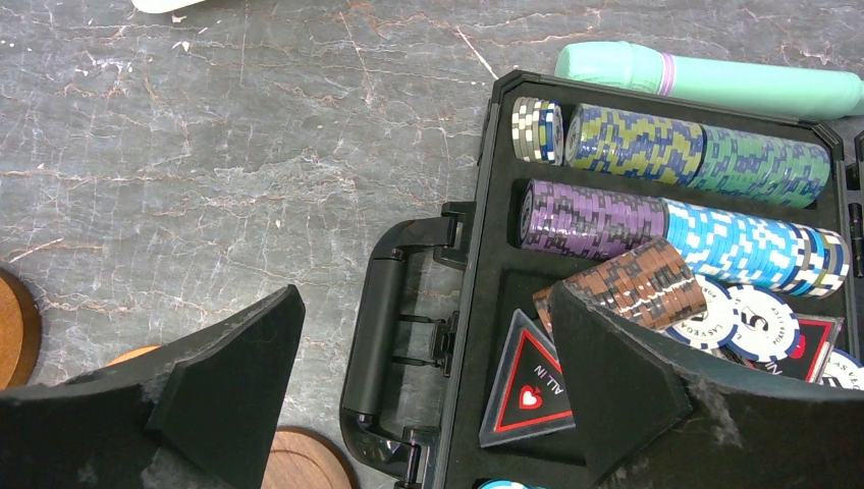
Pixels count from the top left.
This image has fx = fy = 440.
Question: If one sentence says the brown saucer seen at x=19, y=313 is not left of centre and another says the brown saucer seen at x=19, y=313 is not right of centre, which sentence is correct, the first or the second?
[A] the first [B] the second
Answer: [B] the second

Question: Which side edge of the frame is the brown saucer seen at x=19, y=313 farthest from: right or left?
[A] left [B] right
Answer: [B] right

